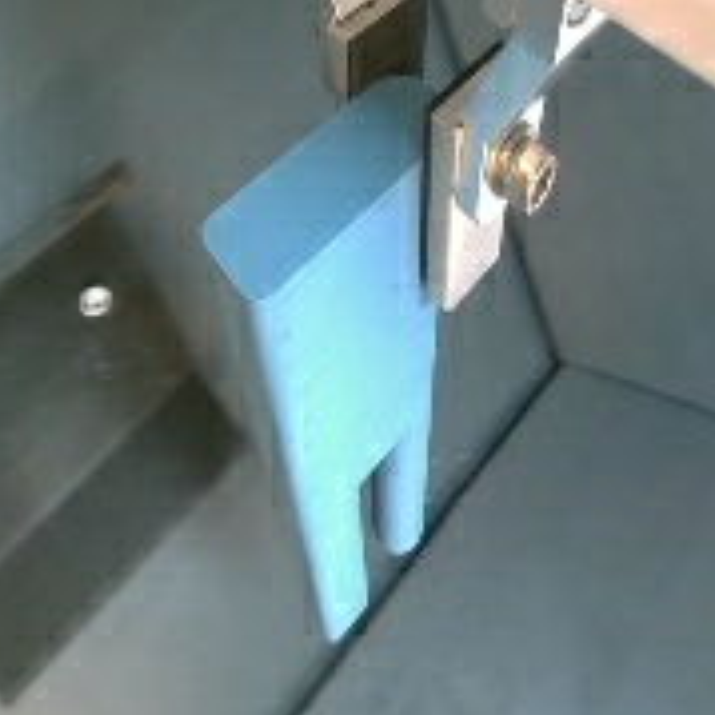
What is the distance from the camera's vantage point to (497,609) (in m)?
0.361

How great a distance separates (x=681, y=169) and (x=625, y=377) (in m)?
0.111

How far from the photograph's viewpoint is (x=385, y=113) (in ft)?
0.416

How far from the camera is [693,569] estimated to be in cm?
37.1

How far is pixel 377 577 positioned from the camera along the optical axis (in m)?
0.368

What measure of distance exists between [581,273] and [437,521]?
5.97 inches

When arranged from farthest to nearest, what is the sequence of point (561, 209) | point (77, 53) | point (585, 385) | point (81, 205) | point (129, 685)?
point (585, 385) → point (561, 209) → point (129, 685) → point (77, 53) → point (81, 205)

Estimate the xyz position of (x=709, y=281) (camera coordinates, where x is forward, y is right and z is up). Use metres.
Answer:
(0.378, 0.221, 0.036)

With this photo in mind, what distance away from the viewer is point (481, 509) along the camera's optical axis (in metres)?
0.383

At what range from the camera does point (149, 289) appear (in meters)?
0.288

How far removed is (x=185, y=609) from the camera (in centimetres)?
31.2

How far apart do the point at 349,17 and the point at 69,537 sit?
0.698 feet

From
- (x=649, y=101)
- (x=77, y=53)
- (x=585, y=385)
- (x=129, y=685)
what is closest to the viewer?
(x=77, y=53)

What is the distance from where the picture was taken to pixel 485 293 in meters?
0.398

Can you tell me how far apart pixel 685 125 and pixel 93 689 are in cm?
38.3

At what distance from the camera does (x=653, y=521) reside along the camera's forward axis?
383mm

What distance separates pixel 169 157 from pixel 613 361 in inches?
11.68

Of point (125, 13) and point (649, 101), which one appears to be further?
point (649, 101)

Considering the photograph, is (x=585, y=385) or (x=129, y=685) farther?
(x=585, y=385)

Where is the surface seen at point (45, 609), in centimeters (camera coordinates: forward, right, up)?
(25.3, -12.4, -7.5)

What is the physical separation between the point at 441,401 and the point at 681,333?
16.3 cm

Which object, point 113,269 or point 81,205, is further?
point 113,269

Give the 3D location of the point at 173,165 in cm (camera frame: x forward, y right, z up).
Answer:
(29.6, -8.6, 6.8)
